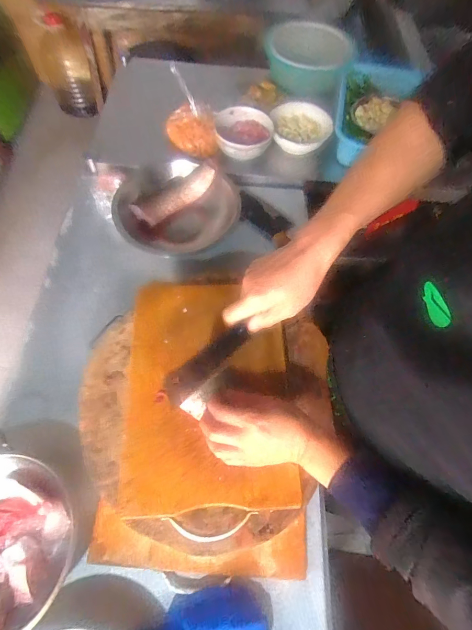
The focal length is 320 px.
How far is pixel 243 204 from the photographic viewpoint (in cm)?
80.0

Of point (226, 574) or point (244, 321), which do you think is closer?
point (244, 321)

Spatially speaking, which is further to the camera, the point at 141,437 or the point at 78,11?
the point at 78,11

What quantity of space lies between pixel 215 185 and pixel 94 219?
288mm

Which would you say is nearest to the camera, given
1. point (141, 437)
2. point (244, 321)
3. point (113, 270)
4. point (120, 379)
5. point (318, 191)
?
point (244, 321)

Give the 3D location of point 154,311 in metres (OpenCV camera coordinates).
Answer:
(-0.140, -0.007, 0.551)

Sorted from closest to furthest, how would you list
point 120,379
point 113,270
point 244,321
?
point 244,321 < point 120,379 < point 113,270

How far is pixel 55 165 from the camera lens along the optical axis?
1.62m

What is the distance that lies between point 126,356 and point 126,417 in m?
0.10

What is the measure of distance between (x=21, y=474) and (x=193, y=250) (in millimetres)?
544

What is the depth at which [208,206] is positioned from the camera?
30.64 inches

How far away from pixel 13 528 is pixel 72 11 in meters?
1.44

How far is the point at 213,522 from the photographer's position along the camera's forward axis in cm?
44.1

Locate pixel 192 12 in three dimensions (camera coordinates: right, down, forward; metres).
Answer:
(-0.162, -1.129, 1.165)

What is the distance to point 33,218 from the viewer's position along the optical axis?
1.70 m

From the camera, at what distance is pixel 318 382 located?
0.52 meters

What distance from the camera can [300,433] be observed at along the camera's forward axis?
42.4cm

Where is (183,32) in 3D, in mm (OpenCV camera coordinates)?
(-217, -1173, 1297)

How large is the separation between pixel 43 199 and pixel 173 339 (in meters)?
1.62

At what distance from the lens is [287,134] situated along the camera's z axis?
32.91 inches

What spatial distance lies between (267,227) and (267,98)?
44.4cm

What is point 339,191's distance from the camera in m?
0.39
